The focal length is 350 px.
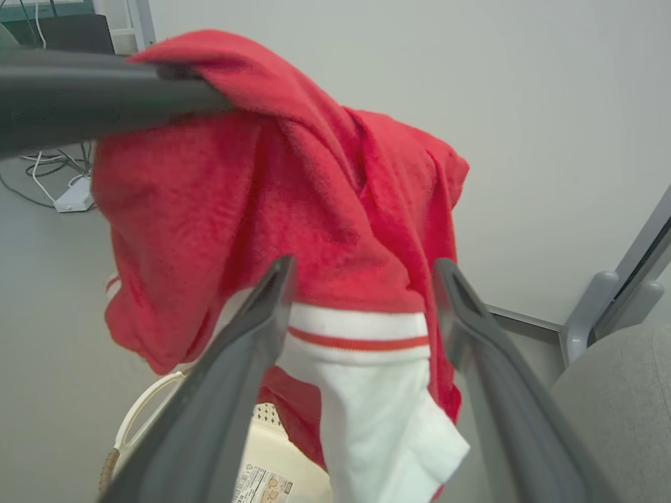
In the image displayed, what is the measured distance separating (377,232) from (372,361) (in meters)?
0.04

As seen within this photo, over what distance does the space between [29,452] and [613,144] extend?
1034 mm

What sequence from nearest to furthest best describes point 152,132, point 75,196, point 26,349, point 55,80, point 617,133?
point 55,80
point 152,132
point 617,133
point 26,349
point 75,196

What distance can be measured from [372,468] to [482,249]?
24.66 inches

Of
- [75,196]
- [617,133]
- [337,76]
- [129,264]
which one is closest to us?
[129,264]

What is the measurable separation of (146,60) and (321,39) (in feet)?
1.87

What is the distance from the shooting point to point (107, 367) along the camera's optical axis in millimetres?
686

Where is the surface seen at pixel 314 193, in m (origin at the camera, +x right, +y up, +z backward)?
(-0.007, 0.018, -0.109)

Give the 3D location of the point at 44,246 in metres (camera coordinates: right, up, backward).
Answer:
(-0.790, 0.014, -0.974)

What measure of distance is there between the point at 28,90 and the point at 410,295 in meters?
0.11

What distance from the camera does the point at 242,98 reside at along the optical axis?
0.304 ft

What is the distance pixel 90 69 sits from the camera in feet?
0.25

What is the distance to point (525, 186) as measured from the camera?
561 millimetres

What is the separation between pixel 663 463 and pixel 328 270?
13.82 inches

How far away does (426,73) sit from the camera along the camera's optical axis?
0.53m

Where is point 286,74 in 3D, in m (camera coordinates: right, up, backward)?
(-0.014, 0.050, -0.098)

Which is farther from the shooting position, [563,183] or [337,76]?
[337,76]

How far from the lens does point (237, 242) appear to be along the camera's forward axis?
0.406 feet

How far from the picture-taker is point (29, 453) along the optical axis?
1.827ft

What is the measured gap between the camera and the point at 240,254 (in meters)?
0.13

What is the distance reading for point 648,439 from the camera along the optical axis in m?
0.27

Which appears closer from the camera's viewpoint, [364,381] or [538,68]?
[364,381]

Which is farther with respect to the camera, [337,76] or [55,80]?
[337,76]
